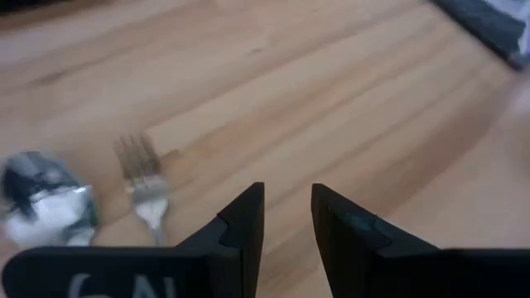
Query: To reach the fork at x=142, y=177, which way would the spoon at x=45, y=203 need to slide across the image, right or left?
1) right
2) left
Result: 1
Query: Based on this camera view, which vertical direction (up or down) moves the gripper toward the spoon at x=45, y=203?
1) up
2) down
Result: 2
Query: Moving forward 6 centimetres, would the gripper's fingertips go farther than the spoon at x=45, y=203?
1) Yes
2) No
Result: 1
